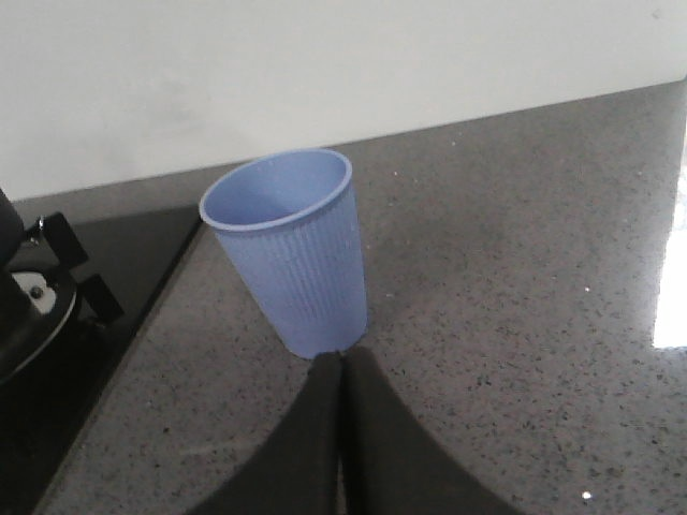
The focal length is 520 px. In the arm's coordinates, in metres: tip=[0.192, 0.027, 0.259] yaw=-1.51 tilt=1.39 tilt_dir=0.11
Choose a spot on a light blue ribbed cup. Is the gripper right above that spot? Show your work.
Light blue ribbed cup: pixel (302, 295)
Spot straight below the gripper: below the picture
Error right in the picture: about -0.043 m
Error up in the picture: about 0.138 m
Picture right, in the arm's axes = (cos(yaw), sin(yaw)) = (cos(-1.51), sin(-1.51)) = (0.061, -0.998)
Picture up, in the arm's axes = (-sin(yaw), cos(yaw)) = (0.998, 0.061)
Move = error right * picture right + error up * picture up = -0.043 * (0.061, -0.998) + 0.138 * (0.998, 0.061) = (0.135, 0.051) m
Goal = tip + move = (0.192, 0.027) + (0.135, 0.051) = (0.327, 0.078) m
Distance to move = sqrt(0.135^2 + 0.051^2) = 0.144 m
Lined up (within 0.02 m)? 0.144 >= 0.02, so no
